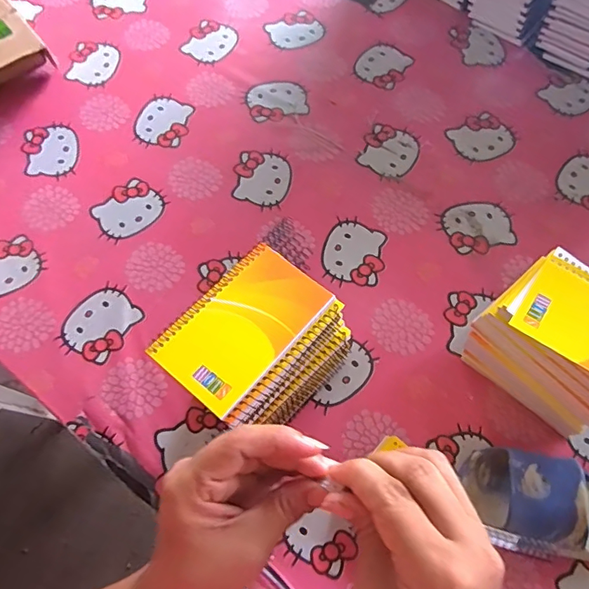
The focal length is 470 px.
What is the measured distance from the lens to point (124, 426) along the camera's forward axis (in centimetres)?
47.8

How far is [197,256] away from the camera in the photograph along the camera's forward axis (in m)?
0.56

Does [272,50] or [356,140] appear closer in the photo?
[356,140]

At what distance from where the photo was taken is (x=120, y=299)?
545mm

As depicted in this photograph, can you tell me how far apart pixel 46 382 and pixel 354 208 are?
392mm

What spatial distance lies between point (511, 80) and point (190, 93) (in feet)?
1.47

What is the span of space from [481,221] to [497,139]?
0.13 meters

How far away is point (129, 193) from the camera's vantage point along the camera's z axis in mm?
608

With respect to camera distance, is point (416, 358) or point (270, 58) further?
point (270, 58)

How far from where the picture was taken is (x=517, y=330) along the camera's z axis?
1.215ft

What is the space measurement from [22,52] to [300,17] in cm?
37.9

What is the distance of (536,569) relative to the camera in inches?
15.55

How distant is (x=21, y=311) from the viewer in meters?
0.55

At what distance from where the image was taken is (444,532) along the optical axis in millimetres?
193

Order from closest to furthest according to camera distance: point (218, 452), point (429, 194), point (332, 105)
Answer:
point (218, 452) < point (429, 194) < point (332, 105)

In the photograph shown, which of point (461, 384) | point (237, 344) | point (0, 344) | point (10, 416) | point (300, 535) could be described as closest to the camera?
point (237, 344)

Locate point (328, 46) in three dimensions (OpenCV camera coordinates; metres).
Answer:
(0.052, -0.356, 0.710)

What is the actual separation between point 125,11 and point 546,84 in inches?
24.70

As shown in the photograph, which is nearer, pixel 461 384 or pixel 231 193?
pixel 461 384

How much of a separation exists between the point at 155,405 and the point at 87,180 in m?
0.31

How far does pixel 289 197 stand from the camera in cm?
59.5

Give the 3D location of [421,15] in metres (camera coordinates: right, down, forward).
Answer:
(0.191, -0.413, 0.724)

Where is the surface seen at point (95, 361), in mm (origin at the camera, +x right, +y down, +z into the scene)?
(-209, 72, 512)
